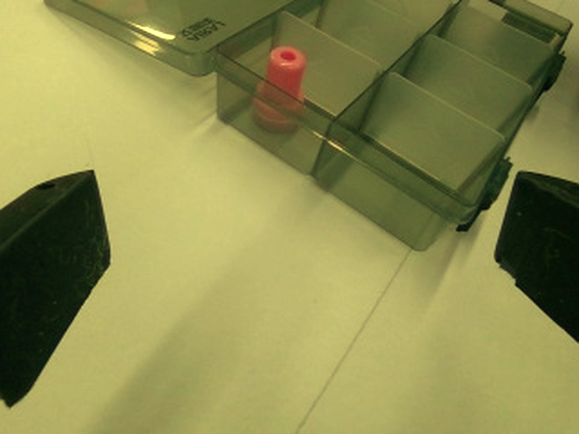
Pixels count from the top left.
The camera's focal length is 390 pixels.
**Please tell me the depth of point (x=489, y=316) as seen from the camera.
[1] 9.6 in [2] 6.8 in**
[2] 6.8 in

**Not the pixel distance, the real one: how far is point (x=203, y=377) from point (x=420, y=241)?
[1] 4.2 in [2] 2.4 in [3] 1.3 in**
[1] 4.2 in

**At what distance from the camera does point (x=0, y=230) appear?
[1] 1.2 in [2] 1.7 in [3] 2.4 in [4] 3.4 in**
[3] 2.4 in

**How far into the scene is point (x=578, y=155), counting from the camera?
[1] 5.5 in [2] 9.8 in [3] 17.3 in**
[2] 9.8 in

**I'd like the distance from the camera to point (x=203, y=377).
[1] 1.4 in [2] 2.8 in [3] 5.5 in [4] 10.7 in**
[3] 5.5 in

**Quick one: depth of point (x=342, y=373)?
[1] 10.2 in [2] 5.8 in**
[2] 5.8 in

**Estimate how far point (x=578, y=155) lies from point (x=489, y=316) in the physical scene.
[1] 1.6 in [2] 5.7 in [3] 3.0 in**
[2] 5.7 in

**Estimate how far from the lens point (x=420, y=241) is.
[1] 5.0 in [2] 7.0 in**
[2] 7.0 in

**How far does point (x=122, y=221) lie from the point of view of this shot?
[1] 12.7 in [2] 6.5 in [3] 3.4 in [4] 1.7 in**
[2] 6.5 in

